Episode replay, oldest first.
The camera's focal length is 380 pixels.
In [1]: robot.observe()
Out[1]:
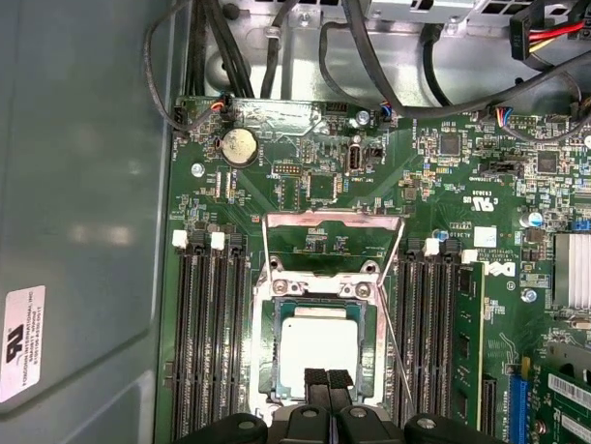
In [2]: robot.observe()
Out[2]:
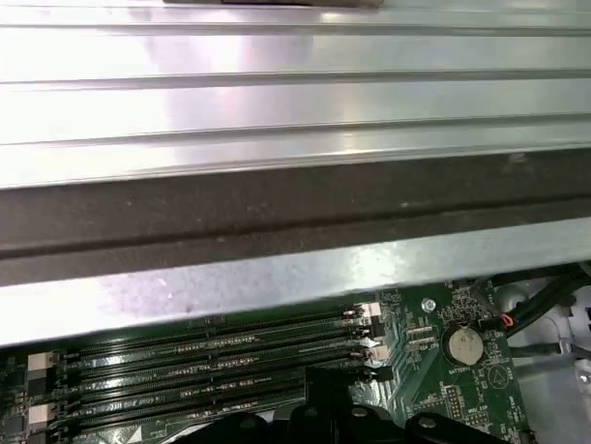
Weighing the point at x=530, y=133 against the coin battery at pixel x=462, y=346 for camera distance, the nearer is the coin battery at pixel x=462, y=346.
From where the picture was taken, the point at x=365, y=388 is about 19.4 centimeters away.
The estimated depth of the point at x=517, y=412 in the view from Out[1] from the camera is 21.1 centimeters.
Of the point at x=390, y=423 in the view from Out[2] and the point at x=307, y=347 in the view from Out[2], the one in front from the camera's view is the point at x=390, y=423 in the view from Out[2].
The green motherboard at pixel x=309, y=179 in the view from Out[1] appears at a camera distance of 22.3 centimeters.
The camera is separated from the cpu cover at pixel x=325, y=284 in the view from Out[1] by 21.4 centimeters.
